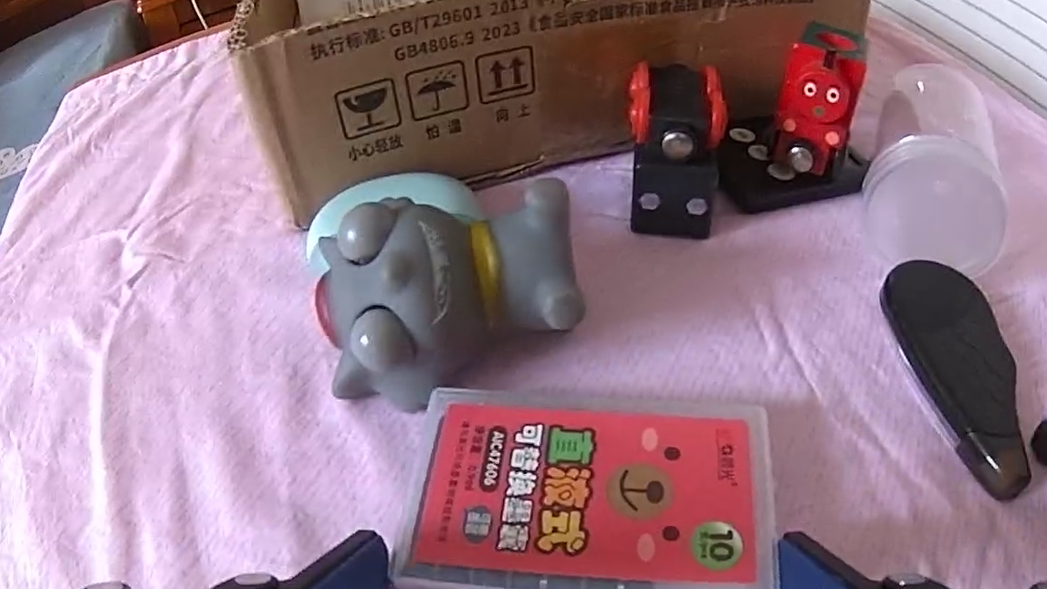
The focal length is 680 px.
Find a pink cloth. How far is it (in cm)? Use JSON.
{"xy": [140, 423], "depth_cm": 18.0}
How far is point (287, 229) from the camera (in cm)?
23.3
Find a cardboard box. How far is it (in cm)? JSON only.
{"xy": [499, 81], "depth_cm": 21.6}
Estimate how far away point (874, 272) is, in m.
0.222
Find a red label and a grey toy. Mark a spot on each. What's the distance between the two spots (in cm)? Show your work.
Red label: at (581, 493), depth ≈ 15.3 cm
Grey toy: at (424, 283), depth ≈ 16.0 cm
Offset across the image ≈ 6.2 cm
Depth offset = 16.0 - 15.3 = 0.7 cm
Straight-line distance = √(offset across the image² + depth offset²) = √(6.2² + 0.7²) = 6.2 cm
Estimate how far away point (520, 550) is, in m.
0.146
